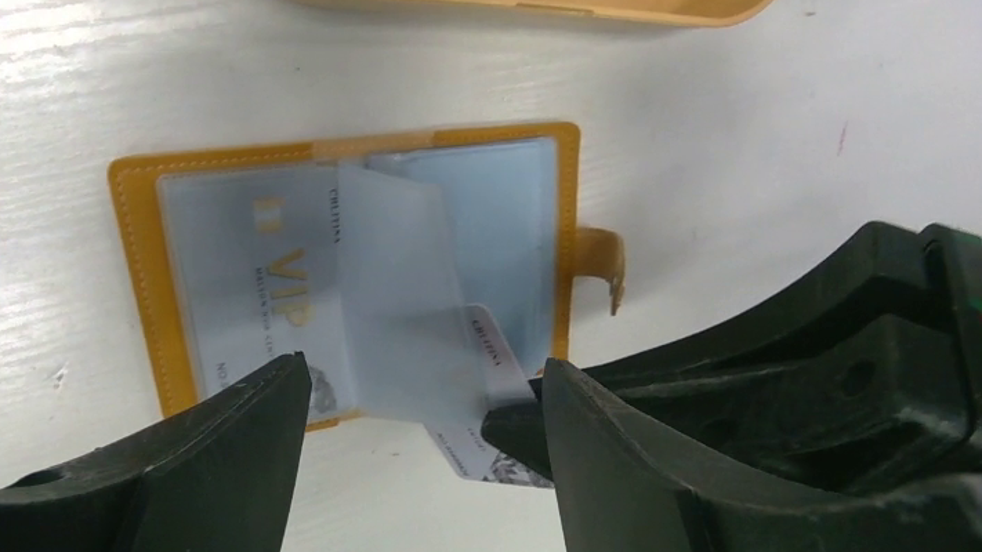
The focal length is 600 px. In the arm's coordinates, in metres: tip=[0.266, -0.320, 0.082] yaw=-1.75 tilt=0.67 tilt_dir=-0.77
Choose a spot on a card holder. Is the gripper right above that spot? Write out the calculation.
Card holder: at (322, 249)
Going straight down, the gripper lands at: (358, 288)
Gap right in the image ≈ -0.010 m
Gap up in the image ≈ 0.014 m
Image right, in the arm's axes = (cos(yaw), sin(yaw)) = (cos(-1.75), sin(-1.75)) = (-0.178, -0.984)
Image up, in the arm's axes = (-sin(yaw), cos(yaw)) = (0.984, -0.178)
Move = gap right × image right + gap up × image up = -0.010 × (-0.178, -0.984) + 0.014 × (0.984, -0.178) = (0.016, 0.007) m
Goal = tip + move = (0.266, -0.320) + (0.016, 0.007) = (0.282, -0.313) m
Length of the move = √(0.016² + 0.007²) = 0.017 m
Lined up (within 0.02 m)? 0.017 < 0.02, so yes
